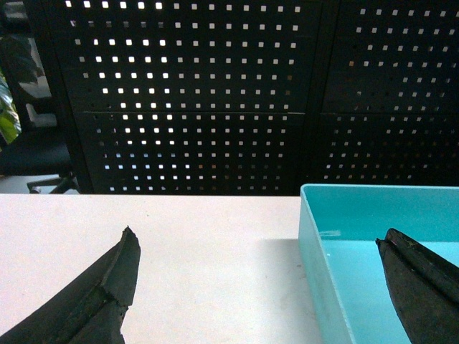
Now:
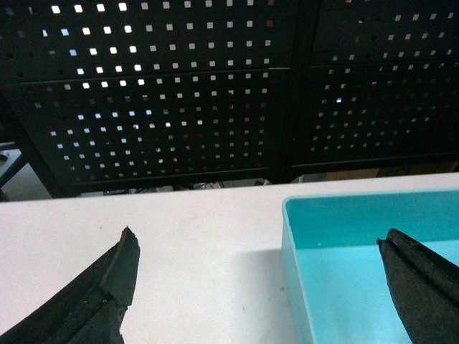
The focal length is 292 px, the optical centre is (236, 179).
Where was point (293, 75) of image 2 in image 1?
[308, 119]
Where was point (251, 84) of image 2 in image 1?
[272, 124]
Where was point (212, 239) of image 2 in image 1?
[239, 229]
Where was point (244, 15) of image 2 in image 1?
[271, 70]
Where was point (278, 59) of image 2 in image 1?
[295, 105]
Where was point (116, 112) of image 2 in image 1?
[159, 141]
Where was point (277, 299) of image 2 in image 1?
[294, 273]
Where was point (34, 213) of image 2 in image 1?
[93, 203]
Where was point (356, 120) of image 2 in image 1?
[362, 163]
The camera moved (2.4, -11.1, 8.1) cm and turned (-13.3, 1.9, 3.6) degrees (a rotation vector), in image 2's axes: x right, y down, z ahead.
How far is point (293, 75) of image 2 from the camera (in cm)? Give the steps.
Same point in image 1: (308, 119)
Lens distortion: small
With the camera's turn undone = (308, 119) rotated by (13.3, -1.9, -3.6) degrees = (297, 40)
Shift in y = 40 - 75 = -35 px
Pixels from centre = 40 - 179 = -139 px
Depth = (focal length * move down - pixels from centre * move ahead) / shift = (292 * (-11.1) - (-139) * 8.1) / (-35) = (-3241.2 - (-1125.9)) / (-35) = -2115.3 / (-35) = 60.4 cm
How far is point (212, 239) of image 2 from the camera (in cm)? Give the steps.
Same point in image 1: (239, 229)
Lens distortion: small
With the camera's turn undone = (239, 229) rotated by (13.3, -1.9, -3.6) degrees = (230, 161)
Shift in y = 161 - 239 = -78 px
Pixels from centre = 161 - 179 = -18 px
Depth = (focal length * move down - pixels from centre * move ahead) / shift = (292 * (-11.1) - (-18) * 8.1) / (-78) = (-3241.2 - (-145.8)) / (-78) = -3095.4 / (-78) = 39.7 cm
